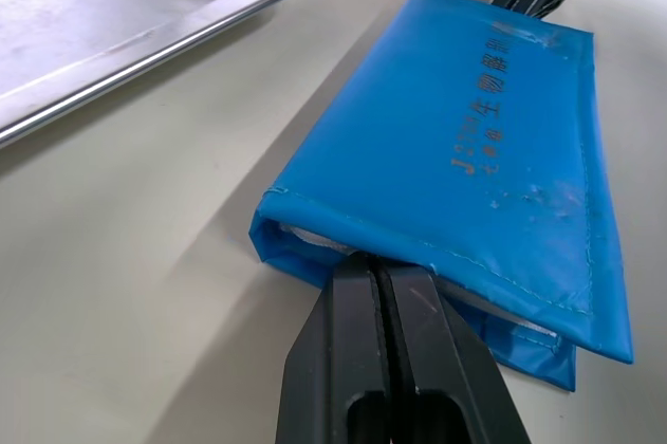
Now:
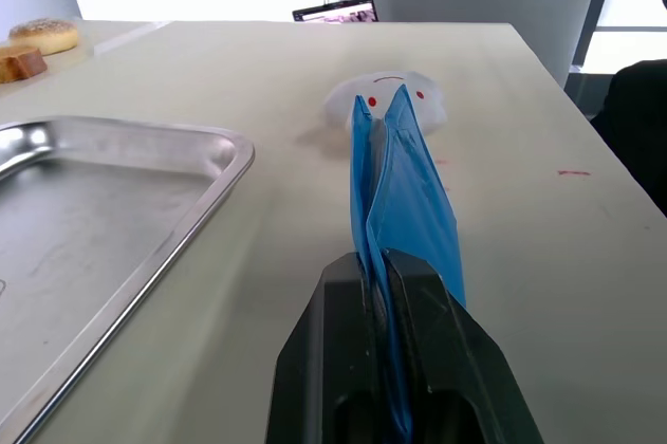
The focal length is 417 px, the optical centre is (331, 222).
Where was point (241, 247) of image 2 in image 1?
[254, 103]
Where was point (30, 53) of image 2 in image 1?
out of view
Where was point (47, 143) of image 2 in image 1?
out of view
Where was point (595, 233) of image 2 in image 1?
out of view
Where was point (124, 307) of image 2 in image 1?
[20, 122]
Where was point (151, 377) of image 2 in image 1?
[52, 249]
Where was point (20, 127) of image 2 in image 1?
out of view
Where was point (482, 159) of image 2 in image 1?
[614, 101]
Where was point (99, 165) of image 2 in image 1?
out of view
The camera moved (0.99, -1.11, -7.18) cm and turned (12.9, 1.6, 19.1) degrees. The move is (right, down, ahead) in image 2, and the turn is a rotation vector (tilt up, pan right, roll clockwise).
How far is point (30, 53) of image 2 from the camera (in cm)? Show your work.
Match in image 1: out of view, so can't triangulate
Estimated depth ≈ 52.6 cm
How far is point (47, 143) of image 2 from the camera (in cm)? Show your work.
Match in image 1: out of view, so can't triangulate
Estimated depth ≈ 31.2 cm
